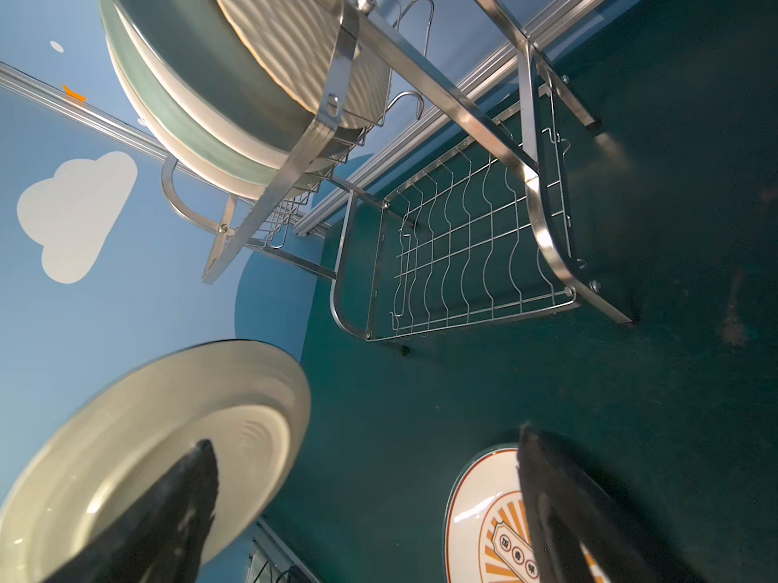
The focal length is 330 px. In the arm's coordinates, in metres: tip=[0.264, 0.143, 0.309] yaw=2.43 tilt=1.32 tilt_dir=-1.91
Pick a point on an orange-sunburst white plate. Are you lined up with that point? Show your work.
Orange-sunburst white plate: pixel (487, 537)
Where the gripper would land, going straight down: (700, 513)
Offset right in the picture: about -0.182 m
Offset up in the picture: about -0.011 m
Picture right, in the arm's axes = (cos(yaw), sin(yaw)) = (cos(2.43), sin(2.43)) = (-0.757, 0.653)
Picture up, in the arm's axes = (-sin(yaw), cos(yaw)) = (-0.653, -0.757)
Move = offset right * picture right + offset up * picture up = -0.182 * (-0.757, 0.653) + (-0.011) * (-0.653, -0.757) = (0.145, -0.111) m
New position = tip + move = (0.264, 0.143) + (0.145, -0.111) = (0.409, 0.032) m
Length of the move = sqrt(0.145^2 + (-0.111)^2) = 0.183 m
Lined up (within 0.02 m)? 0.183 >= 0.02, so no
